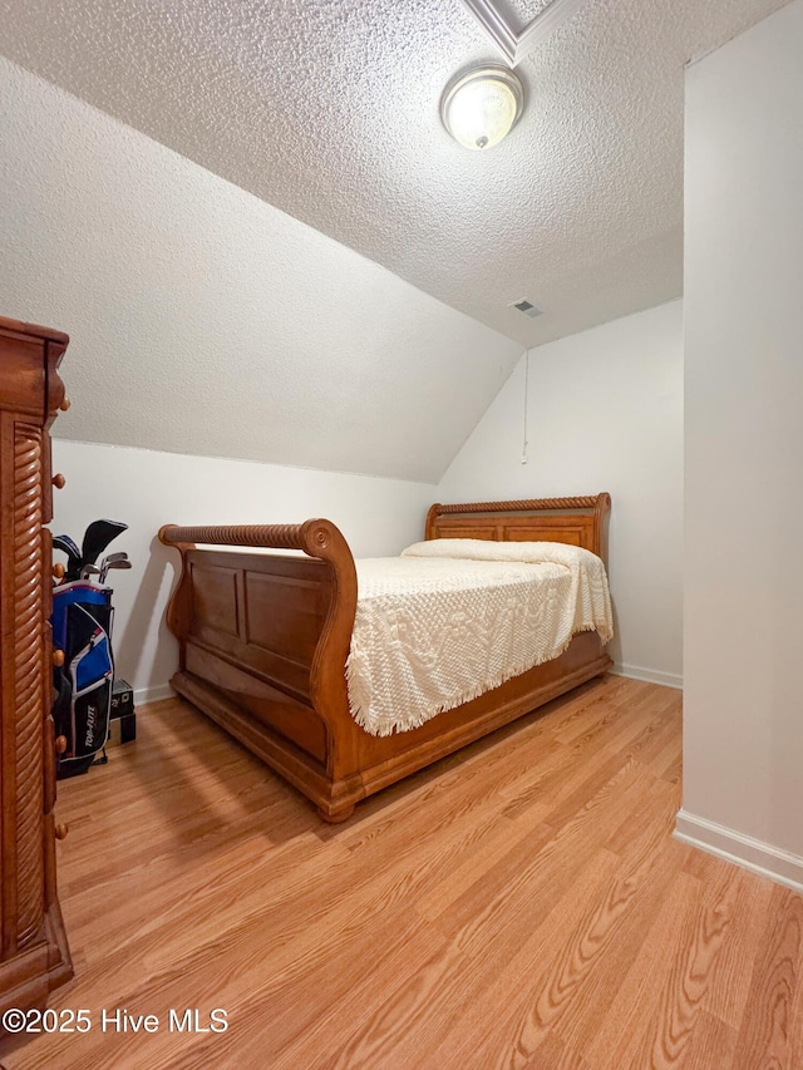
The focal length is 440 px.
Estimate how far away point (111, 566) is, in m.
1.86
